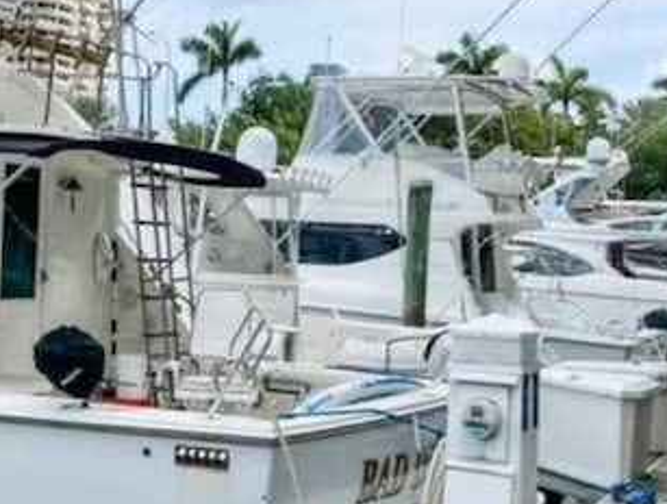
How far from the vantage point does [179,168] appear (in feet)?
25.4

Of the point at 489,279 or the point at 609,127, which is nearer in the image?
the point at 489,279

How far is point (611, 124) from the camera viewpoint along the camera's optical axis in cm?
3686

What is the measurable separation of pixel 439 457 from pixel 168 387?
1.99 meters

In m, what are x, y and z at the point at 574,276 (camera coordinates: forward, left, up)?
(18.46, -3.52, -0.35)

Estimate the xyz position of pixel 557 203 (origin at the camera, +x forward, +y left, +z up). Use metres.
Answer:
(20.84, -3.71, 0.82)

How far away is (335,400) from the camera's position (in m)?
6.94

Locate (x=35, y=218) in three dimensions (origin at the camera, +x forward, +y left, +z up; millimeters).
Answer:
(8332, 2012, 226)

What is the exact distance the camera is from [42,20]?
9.32 m

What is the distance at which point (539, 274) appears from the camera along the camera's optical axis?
61.0 ft

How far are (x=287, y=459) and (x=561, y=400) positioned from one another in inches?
104

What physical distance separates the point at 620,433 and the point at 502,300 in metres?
5.81

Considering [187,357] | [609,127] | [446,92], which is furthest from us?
[609,127]

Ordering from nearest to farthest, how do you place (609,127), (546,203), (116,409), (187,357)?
(116,409), (187,357), (546,203), (609,127)

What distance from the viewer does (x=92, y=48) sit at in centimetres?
908

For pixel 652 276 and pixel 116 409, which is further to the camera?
pixel 652 276

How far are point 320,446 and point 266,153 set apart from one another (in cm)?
475

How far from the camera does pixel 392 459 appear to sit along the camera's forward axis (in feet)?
23.1

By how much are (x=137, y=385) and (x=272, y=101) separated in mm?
35206

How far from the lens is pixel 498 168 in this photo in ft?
45.0

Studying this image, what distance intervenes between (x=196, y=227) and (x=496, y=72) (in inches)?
198

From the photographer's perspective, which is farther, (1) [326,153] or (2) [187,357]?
(1) [326,153]

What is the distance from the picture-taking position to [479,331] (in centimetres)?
464
